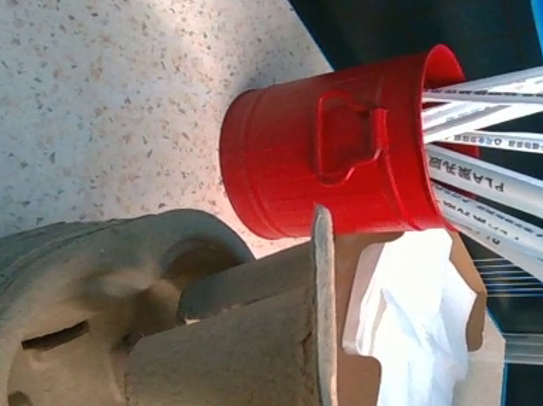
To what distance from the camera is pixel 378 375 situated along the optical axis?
1.063 ft

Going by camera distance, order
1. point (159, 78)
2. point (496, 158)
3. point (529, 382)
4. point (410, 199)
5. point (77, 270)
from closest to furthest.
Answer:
point (77, 270), point (410, 199), point (159, 78), point (496, 158), point (529, 382)

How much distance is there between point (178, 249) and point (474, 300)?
1.448 ft

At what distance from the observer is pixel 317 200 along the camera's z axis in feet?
0.92

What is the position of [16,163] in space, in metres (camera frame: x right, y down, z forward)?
(-0.094, -0.014, 0.214)

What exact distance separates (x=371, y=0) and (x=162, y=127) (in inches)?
7.80

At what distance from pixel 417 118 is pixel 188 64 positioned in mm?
124

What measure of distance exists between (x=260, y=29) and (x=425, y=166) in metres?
0.16

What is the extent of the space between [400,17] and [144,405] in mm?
342

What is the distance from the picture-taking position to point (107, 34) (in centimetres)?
25.5

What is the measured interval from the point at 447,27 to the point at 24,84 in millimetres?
290

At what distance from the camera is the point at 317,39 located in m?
0.42

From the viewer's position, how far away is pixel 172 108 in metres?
0.28

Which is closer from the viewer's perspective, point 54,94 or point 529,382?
point 54,94

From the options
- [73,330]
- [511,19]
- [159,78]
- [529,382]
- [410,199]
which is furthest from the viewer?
[529,382]

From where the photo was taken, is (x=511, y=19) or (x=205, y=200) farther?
(x=511, y=19)

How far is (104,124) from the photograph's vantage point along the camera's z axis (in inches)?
9.80

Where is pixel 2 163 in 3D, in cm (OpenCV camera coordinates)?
(-9.7, -1.4, 21.0)

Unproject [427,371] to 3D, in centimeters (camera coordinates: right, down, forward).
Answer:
(12.2, 13.2, 41.7)

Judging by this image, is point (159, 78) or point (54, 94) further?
point (159, 78)

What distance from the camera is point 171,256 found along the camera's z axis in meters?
0.16

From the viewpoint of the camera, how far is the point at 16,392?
0.15m

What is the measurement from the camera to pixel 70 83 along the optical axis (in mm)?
237
